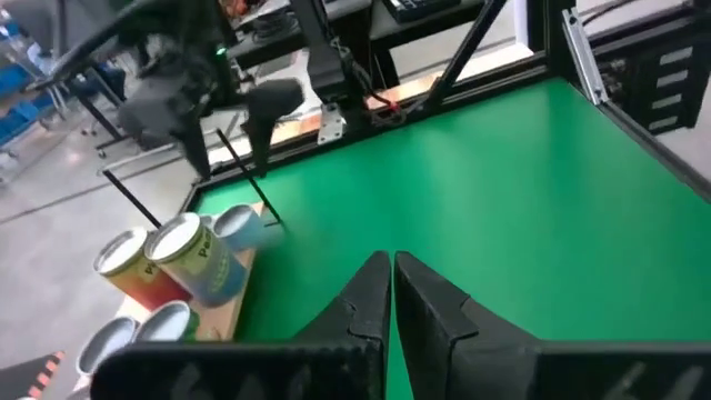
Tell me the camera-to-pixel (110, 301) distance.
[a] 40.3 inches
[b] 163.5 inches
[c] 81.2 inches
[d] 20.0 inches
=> c
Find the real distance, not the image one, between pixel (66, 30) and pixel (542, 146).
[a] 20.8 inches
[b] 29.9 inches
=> a
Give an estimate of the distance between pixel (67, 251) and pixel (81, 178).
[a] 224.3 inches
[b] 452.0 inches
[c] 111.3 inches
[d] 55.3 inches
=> d
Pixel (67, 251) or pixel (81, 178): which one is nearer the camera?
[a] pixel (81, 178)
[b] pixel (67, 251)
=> b
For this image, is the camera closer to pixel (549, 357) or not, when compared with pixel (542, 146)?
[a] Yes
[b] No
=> a
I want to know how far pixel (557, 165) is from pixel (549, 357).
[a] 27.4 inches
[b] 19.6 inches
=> b
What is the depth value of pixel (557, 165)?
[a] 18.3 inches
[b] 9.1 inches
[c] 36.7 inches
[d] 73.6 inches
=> a
